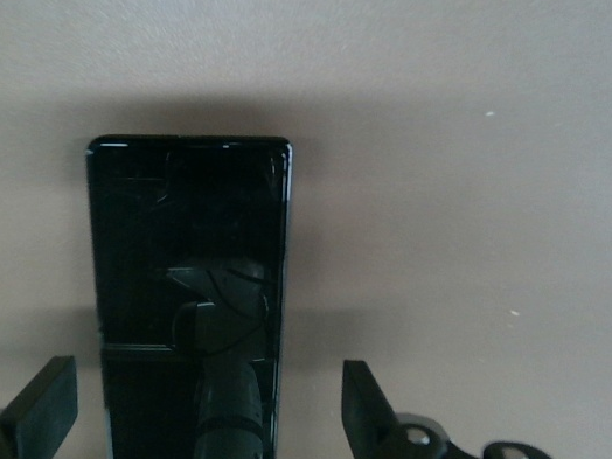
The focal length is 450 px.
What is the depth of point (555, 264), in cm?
18.3
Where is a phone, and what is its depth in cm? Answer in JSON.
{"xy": [189, 209], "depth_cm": 14.0}
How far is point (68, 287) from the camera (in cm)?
17.7
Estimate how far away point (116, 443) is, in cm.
16.6
